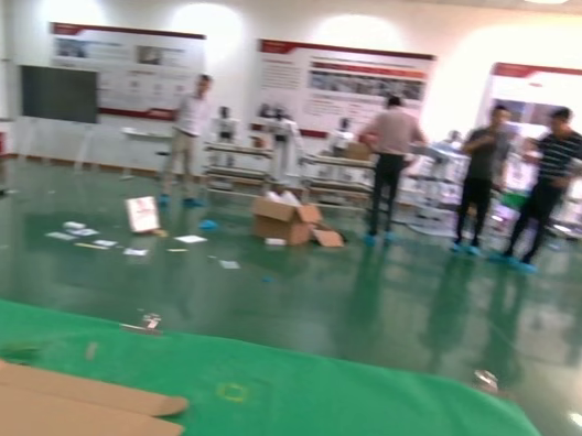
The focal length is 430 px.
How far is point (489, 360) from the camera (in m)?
2.393
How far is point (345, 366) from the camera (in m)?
0.735
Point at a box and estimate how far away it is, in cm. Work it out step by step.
Position in the image: (288, 222)
Edges: (254, 217), (311, 226)
Apparent span = √((311 - 254)² + (226 - 217)²) = 58 px
Real span ≈ 60.2 cm
Depth = focal length × real span / apparent span = 430 × 60.2 / 58 = 446.3 cm
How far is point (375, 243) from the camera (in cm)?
474.1
